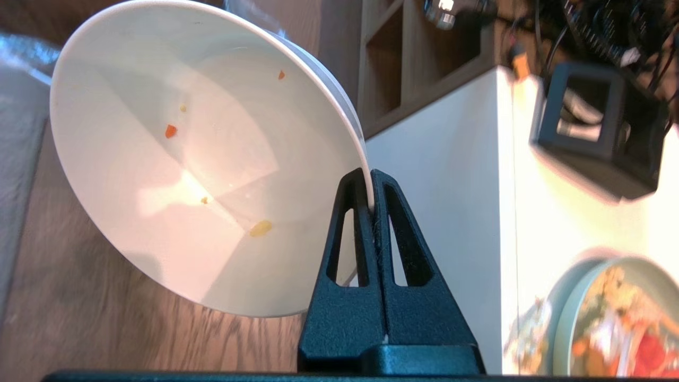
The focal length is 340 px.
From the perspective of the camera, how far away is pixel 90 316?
1.635 ft

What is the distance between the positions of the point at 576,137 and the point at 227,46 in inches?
12.89

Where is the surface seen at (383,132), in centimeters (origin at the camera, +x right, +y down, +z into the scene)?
(6.3, -8.7, 49.6)

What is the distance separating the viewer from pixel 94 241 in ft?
1.691

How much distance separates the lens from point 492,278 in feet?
0.976

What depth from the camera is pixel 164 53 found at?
5.28 inches

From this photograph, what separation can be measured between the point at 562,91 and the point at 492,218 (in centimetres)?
14.7

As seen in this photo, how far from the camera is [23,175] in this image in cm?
49.2

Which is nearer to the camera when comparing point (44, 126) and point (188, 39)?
point (188, 39)

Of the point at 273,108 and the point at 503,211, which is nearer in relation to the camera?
the point at 273,108

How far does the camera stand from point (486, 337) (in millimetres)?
293

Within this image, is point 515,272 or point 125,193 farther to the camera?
point 515,272

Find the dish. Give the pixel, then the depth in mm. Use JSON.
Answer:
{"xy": [186, 159], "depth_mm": 178}

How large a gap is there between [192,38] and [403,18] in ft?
1.467

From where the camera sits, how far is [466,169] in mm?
337

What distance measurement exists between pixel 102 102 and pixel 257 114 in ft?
0.206

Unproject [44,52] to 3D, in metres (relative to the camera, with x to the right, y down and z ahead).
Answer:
(-0.462, -0.219, 0.529)

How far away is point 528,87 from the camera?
33.7 centimetres
